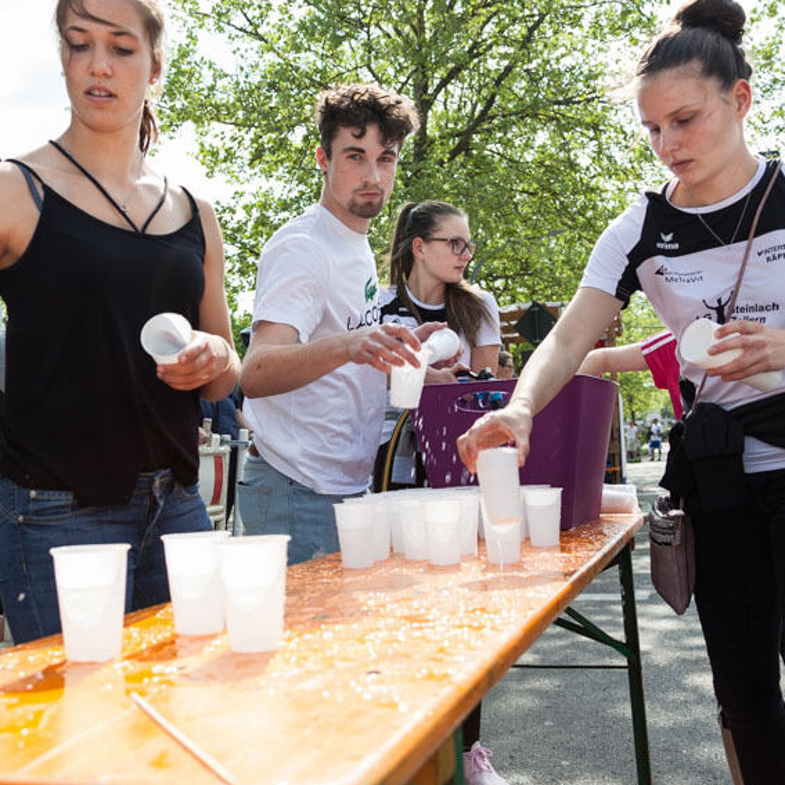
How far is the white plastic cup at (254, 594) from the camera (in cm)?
136.1
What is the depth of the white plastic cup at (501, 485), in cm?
217.0
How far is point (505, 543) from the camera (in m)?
2.088
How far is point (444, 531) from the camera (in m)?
2.090
